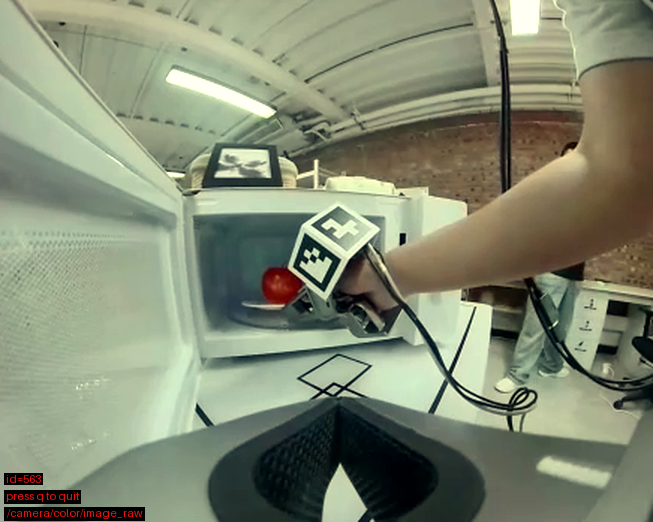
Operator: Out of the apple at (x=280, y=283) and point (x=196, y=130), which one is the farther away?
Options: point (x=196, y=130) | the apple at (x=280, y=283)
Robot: point (x=196, y=130)
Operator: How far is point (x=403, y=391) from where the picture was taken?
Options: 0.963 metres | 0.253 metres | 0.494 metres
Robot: 0.253 metres
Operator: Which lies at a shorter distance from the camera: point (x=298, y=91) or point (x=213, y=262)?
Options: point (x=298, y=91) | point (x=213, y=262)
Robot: point (x=213, y=262)
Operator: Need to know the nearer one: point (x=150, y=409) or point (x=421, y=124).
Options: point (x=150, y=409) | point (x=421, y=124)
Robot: point (x=150, y=409)
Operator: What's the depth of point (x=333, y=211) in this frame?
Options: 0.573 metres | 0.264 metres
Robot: 0.264 metres
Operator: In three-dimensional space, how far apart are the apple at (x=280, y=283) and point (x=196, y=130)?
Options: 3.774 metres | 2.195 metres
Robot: 3.774 metres
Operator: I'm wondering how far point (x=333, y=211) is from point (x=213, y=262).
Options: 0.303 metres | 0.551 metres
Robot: 0.303 metres
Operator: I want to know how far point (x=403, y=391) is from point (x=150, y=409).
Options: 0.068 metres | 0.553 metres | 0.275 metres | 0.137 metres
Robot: 0.275 metres
